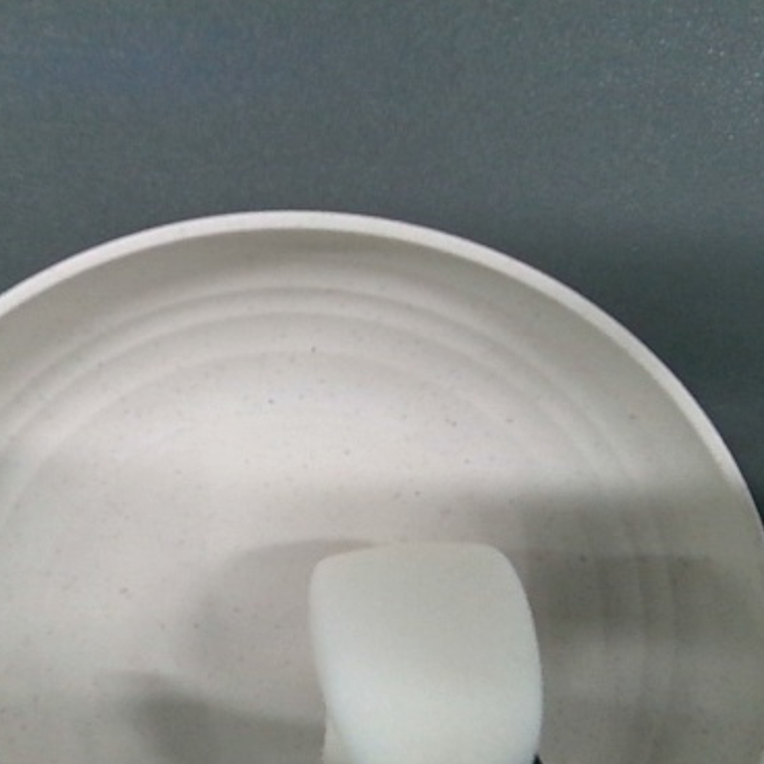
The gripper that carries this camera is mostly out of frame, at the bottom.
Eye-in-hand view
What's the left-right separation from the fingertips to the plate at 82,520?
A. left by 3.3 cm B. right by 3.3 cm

A.

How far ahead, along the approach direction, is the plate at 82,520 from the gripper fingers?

1.6 cm

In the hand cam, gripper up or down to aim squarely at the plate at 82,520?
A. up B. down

A.

